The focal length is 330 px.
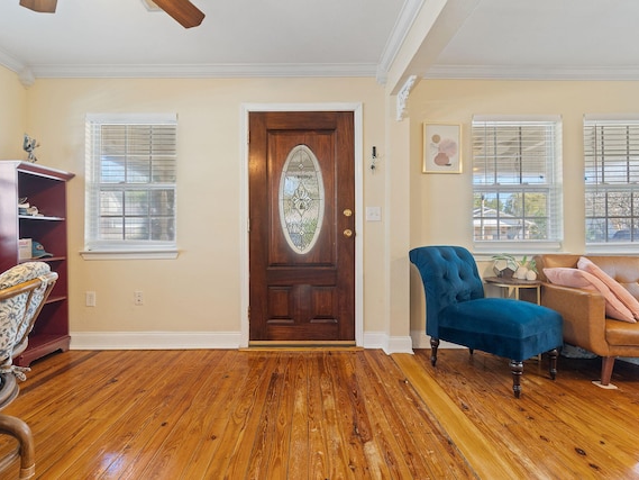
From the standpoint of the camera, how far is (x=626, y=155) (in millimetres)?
3060

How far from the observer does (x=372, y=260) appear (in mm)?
2907

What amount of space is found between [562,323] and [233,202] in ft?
8.64

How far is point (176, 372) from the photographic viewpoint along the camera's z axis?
233cm

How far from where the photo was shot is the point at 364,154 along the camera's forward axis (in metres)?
2.88

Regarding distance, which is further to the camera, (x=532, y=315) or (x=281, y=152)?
(x=281, y=152)

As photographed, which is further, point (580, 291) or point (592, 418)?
point (580, 291)

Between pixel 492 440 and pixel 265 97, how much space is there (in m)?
2.86

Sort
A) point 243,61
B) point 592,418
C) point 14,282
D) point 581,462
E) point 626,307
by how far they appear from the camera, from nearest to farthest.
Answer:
point 14,282 → point 581,462 → point 592,418 → point 626,307 → point 243,61

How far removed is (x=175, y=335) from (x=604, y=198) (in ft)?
13.2

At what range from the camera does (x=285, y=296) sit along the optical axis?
2.89 metres

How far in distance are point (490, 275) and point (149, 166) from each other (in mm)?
3168

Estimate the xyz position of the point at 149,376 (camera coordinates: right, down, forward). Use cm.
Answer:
(-121, 97, 227)

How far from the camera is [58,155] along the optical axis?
2.76 metres

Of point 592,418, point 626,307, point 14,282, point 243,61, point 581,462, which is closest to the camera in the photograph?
point 14,282

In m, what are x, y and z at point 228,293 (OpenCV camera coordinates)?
(-0.81, 0.48, 2.85)

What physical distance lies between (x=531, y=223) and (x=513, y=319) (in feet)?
4.35

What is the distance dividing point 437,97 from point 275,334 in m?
2.56

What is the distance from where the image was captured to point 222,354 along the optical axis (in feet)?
8.81

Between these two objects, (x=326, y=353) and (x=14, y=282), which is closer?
(x=14, y=282)

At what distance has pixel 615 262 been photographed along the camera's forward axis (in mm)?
2745

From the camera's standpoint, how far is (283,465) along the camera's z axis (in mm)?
1404

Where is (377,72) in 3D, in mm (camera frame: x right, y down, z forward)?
(498, -1450, 2846)
